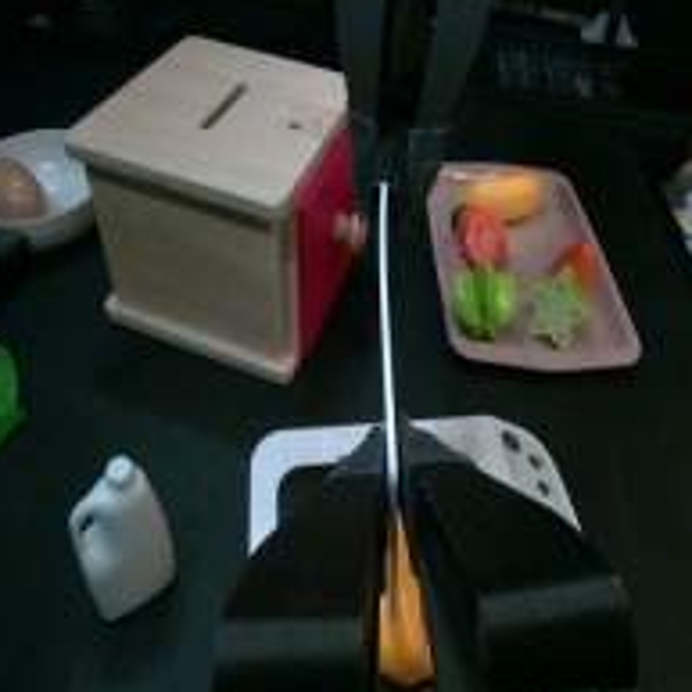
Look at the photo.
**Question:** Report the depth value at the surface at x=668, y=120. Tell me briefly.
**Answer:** Around 67.1 cm.

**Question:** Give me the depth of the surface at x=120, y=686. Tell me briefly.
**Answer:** It's 27.7 cm away.

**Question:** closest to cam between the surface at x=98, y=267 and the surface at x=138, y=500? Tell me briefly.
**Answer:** Should be the surface at x=138, y=500.

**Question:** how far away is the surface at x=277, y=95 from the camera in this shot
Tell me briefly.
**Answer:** 41.0 cm, roughly.

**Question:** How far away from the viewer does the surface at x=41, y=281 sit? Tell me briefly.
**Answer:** I'd say 45.5 cm.

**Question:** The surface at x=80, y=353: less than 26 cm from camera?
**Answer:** no

